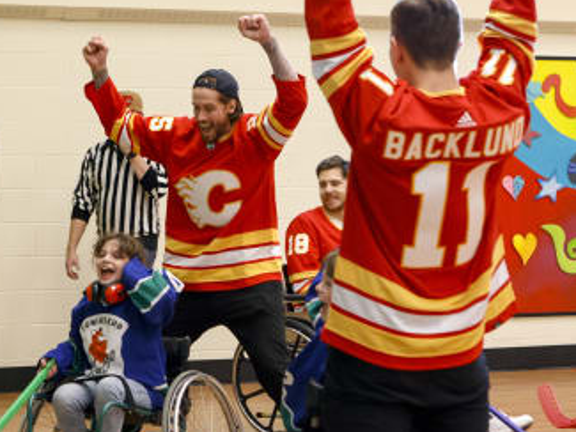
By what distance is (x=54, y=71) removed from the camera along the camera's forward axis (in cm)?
593

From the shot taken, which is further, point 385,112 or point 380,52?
point 380,52

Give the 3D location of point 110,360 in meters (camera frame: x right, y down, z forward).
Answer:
(-0.55, 0.45, 3.56)

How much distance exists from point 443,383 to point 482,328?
0.15 metres

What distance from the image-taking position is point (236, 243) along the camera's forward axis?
12.2 ft

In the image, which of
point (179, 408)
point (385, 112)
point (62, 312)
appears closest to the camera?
point (385, 112)

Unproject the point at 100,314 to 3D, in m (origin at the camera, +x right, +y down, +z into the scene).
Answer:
(-0.59, 0.31, 3.60)

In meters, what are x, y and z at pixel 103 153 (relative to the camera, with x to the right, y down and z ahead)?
(-0.87, -0.30, 5.40)

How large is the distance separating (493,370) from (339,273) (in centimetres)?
482

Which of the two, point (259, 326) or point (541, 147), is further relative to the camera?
point (541, 147)

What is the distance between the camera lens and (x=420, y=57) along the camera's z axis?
80.8 inches

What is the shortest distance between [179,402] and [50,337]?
8.81 feet

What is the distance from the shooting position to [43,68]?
591 centimetres

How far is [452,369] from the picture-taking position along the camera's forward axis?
2.08 metres

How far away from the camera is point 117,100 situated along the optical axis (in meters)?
3.78

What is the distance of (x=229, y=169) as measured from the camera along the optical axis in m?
3.70

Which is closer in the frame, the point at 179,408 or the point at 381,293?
the point at 381,293

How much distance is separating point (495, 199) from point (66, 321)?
13.7ft

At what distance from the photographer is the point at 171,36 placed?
6.12 m

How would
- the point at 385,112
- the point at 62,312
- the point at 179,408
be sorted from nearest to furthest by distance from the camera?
1. the point at 385,112
2. the point at 179,408
3. the point at 62,312

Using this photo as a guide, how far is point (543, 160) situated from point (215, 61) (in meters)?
2.02

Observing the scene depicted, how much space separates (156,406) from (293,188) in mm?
3012

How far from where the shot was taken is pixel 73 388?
3.45 meters
